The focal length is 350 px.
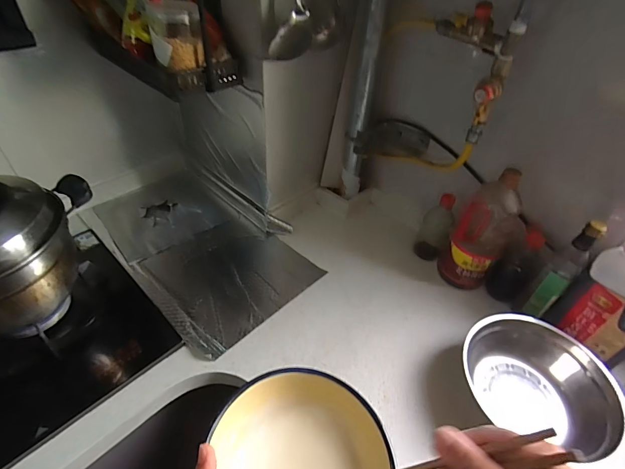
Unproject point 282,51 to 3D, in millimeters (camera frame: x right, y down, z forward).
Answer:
(-56, -342, 657)

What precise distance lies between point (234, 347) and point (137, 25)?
625 millimetres

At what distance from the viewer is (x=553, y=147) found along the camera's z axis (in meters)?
0.799

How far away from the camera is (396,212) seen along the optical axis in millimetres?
1035

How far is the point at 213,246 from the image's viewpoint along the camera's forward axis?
89.8cm

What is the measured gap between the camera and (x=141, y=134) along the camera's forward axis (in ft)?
3.337

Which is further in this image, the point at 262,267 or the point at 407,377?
the point at 262,267

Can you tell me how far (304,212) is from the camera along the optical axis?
40.17 inches

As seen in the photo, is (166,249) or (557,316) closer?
(557,316)

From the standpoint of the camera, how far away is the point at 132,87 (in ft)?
3.126

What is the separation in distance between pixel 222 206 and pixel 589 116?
2.906ft

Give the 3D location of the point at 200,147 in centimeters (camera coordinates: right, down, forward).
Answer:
(-33.3, -26.0, 105.0)

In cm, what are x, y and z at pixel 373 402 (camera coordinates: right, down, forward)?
(11.0, 30.4, 63.8)

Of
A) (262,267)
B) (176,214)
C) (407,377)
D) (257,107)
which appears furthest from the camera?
(176,214)

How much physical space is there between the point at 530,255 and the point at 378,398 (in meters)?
0.451

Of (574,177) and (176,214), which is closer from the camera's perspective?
(574,177)

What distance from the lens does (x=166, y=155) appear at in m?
1.076

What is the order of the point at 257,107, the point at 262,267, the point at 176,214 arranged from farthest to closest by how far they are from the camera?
1. the point at 176,214
2. the point at 262,267
3. the point at 257,107

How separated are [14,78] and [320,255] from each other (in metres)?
0.800

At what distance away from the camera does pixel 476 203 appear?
730 mm

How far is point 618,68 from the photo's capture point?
66.2 cm

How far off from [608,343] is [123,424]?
35.29 inches

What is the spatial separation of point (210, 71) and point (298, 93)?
272 mm
